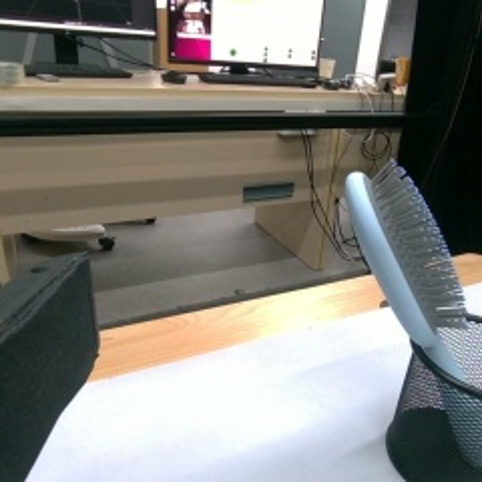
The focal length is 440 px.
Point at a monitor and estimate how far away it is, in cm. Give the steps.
Location: (244, 35)
Opposite edges: (167, 36), (320, 36)
Size in pixels = 320 - 167 = 153 px
Physical size ~ 61.7 cm
Depth = focal length * physical size / size in pixels = 440 * 61.7 / 153 = 177.4 cm
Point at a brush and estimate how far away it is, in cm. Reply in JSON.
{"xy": [396, 231], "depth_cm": 24.0}
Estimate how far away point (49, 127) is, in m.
0.926
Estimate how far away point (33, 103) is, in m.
1.109
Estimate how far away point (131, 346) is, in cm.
43.7
